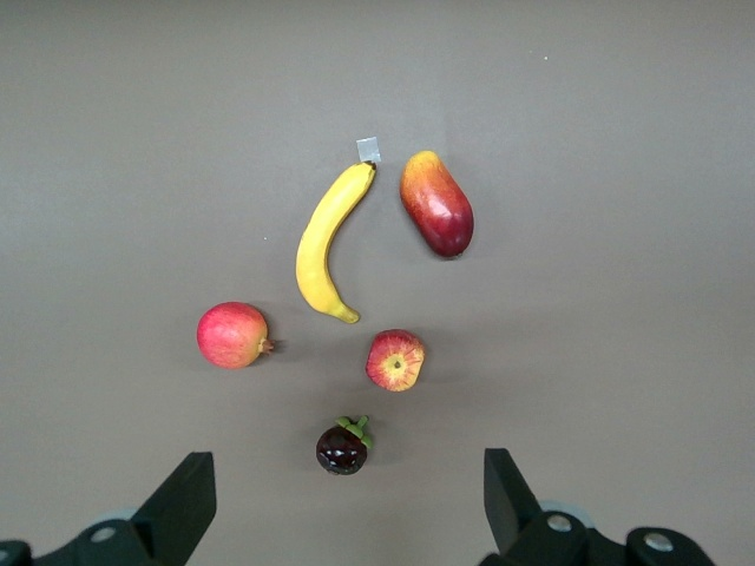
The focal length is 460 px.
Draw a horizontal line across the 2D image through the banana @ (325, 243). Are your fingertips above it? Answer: no
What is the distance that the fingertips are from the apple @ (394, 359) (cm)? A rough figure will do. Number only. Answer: 34
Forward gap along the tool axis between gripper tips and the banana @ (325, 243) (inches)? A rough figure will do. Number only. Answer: 14
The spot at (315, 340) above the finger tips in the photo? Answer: yes
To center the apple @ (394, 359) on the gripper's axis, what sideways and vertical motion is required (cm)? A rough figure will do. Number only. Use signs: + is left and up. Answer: -2, -5
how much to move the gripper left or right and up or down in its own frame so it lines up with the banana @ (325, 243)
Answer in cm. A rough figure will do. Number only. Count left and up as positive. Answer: 5, 8
